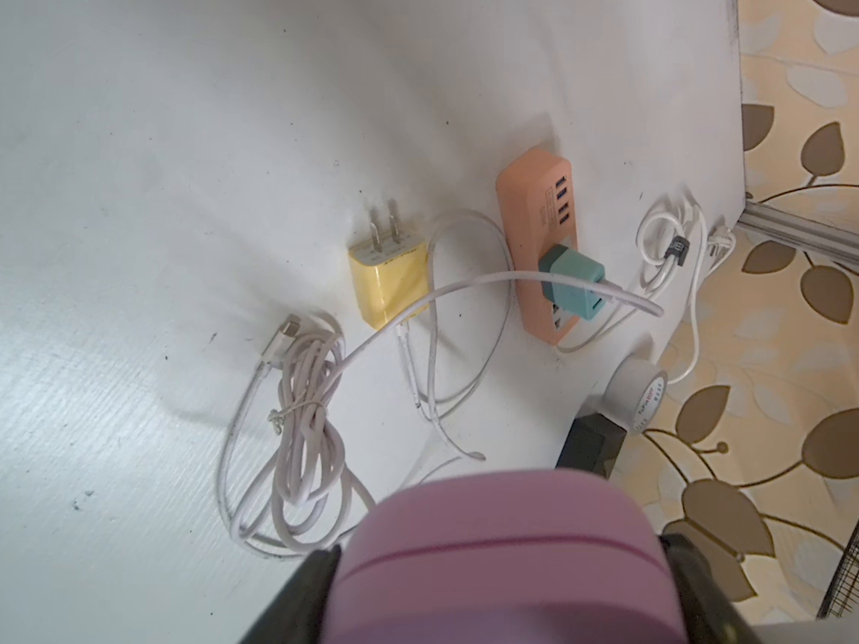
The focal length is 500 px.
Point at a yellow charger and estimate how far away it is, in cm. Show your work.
Location: (387, 259)
Endpoints: (355, 289), (423, 238)
Size in the image = sqrt((423 - 355)^2 + (289 - 238)^2) = 85 px
Actual size ≈ 4.7 cm
Depth = focal length * actual size / size in the image = 500 * 4.7 / 85 = 27.6 cm
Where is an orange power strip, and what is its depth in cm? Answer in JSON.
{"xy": [536, 181], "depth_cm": 34.0}
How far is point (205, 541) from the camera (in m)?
0.284
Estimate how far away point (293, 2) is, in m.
0.217
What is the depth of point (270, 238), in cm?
24.8
